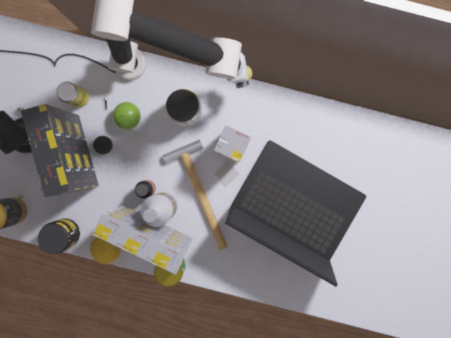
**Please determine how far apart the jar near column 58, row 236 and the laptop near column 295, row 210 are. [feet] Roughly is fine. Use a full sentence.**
The straight-line distance between the jar near column 58, row 236 and the laptop near column 295, row 210 is 2 feet.

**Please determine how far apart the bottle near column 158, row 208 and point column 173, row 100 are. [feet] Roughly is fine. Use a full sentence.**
The straight-line distance between the bottle near column 158, row 208 and point column 173, row 100 is 1 foot.

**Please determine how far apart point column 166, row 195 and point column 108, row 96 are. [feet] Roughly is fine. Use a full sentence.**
The straight-line distance between point column 166, row 195 and point column 108, row 96 is 1 foot.

